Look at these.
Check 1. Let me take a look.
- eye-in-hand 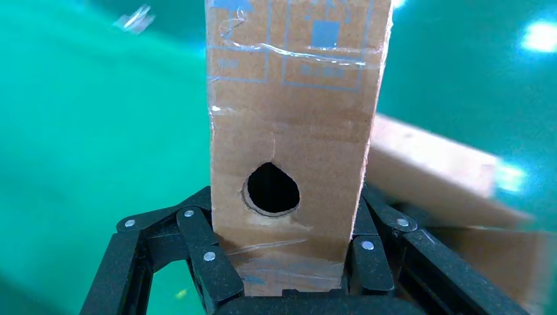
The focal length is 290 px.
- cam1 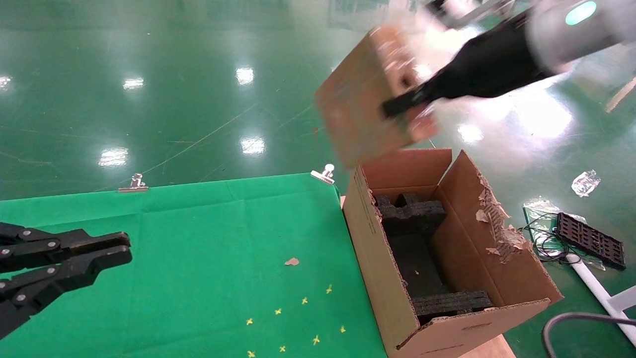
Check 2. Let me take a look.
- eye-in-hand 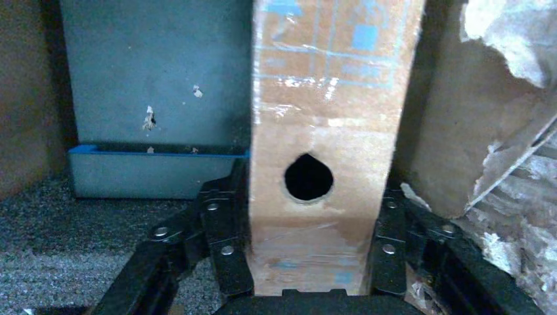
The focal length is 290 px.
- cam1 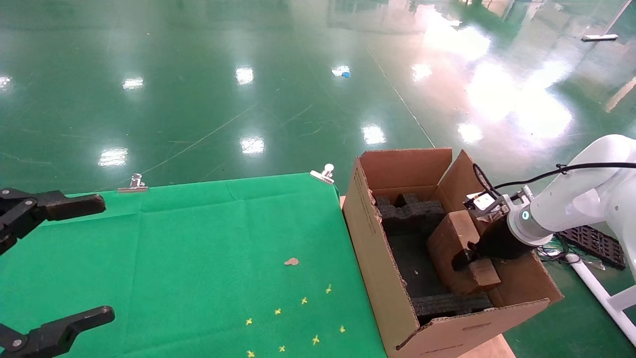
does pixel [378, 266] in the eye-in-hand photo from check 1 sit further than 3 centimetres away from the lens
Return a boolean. true
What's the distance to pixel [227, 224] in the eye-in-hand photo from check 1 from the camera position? Close to 9.3 centimetres.
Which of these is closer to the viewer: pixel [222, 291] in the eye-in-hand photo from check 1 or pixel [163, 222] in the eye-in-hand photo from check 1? Pixel [222, 291] in the eye-in-hand photo from check 1 is nearer.
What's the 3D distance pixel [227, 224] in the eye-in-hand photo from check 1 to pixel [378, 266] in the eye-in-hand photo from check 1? Close to 4.7 centimetres.
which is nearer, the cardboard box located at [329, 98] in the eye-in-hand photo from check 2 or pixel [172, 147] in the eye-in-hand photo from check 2 The cardboard box located at [329, 98] in the eye-in-hand photo from check 2, I think.
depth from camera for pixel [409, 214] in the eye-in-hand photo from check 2 Around 11.4 centimetres.
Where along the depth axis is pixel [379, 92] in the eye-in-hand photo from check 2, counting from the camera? That's 8.7 centimetres.
